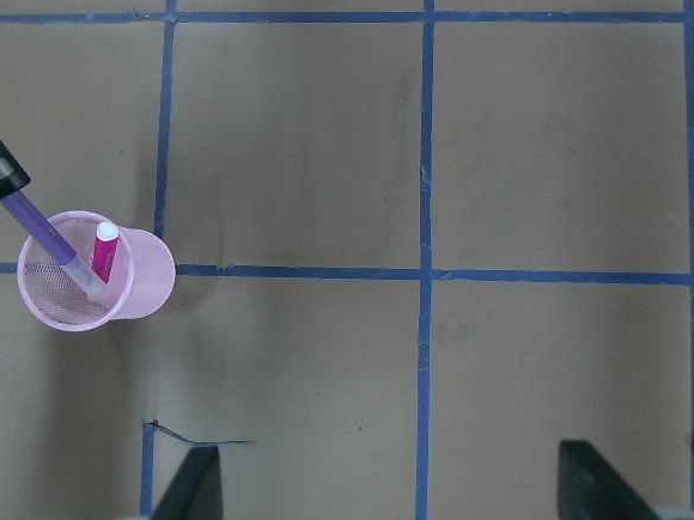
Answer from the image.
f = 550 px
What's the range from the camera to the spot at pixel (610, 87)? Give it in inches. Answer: 19.7 in.
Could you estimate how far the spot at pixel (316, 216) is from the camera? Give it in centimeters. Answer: 50.7 cm.
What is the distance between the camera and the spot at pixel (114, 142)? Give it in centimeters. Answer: 51.8 cm.
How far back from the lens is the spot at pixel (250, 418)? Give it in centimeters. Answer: 50.1 cm.
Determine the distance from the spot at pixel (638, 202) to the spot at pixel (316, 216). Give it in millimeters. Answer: 290 mm.
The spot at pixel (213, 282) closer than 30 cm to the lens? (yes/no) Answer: No.
